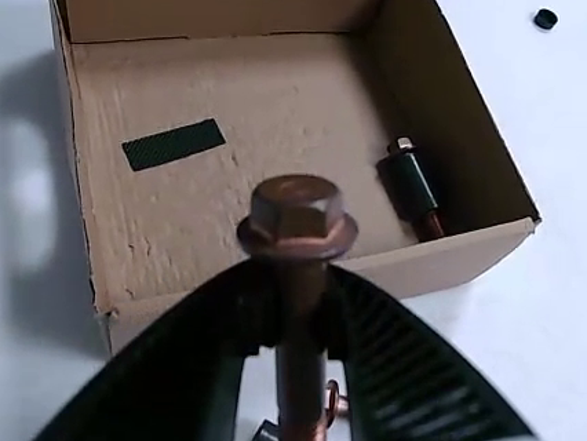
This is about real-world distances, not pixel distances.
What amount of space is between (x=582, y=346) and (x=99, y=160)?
26.8 centimetres

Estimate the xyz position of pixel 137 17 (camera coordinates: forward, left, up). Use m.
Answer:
(0.341, 0.086, 0.112)

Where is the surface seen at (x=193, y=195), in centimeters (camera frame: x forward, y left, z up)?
(32.1, 5.1, 1.3)

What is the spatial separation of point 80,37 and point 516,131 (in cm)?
26.9

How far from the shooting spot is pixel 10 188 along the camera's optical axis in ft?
1.00

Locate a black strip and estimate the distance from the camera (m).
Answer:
(172, 144), 0.332 m

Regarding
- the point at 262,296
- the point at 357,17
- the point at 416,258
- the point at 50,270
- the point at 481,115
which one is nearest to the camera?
the point at 262,296

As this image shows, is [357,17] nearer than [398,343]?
No

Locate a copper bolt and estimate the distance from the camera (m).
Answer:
(296, 221), 0.101 m

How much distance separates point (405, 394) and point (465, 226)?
0.26m

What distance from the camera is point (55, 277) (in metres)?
0.29

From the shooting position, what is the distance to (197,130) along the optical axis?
0.34 m

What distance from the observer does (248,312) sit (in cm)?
11.4

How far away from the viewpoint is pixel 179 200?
1.043 feet

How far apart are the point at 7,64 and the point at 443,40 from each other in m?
0.24

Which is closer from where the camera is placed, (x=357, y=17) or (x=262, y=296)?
(x=262, y=296)

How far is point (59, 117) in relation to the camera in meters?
0.33

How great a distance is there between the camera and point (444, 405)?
8.7 cm

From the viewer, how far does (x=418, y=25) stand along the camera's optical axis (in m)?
0.36

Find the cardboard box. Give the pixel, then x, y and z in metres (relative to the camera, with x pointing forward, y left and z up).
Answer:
[459, 146], at (0.339, -0.092, 0.041)
